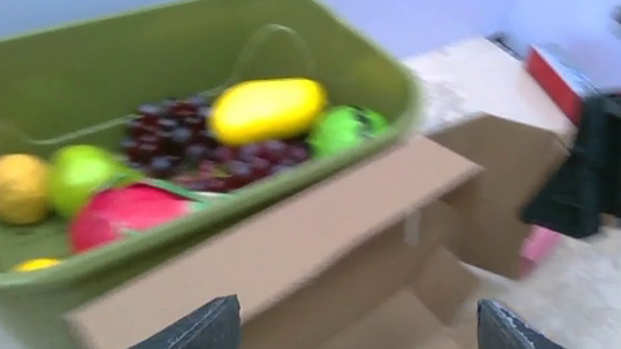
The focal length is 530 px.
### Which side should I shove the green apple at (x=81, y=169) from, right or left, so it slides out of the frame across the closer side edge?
right

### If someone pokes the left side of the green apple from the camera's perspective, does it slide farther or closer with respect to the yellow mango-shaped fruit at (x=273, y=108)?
closer

